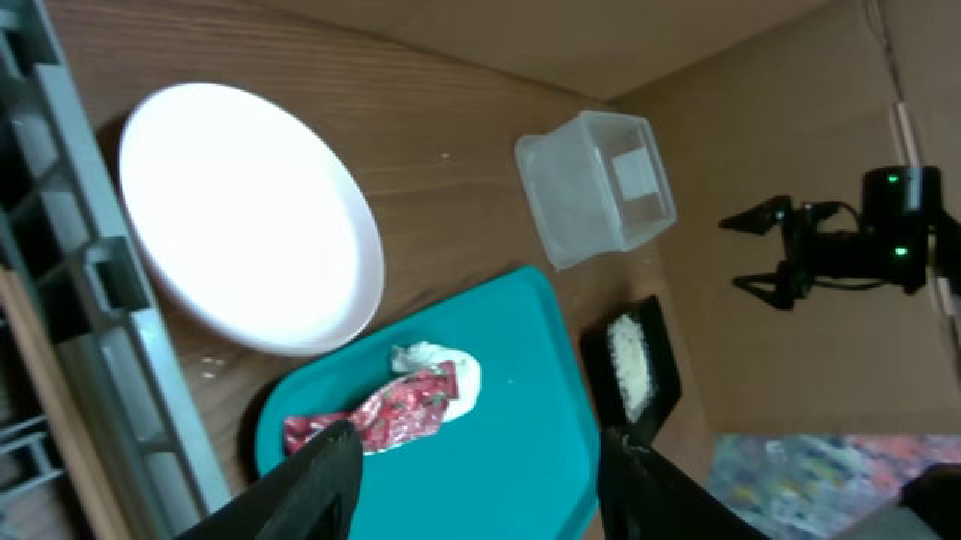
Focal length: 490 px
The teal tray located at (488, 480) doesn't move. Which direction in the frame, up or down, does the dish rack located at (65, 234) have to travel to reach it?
down
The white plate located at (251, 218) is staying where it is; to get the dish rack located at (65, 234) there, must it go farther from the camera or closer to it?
farther
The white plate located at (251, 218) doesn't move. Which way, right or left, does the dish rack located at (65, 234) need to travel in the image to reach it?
right
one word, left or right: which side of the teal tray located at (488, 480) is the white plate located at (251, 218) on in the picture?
left
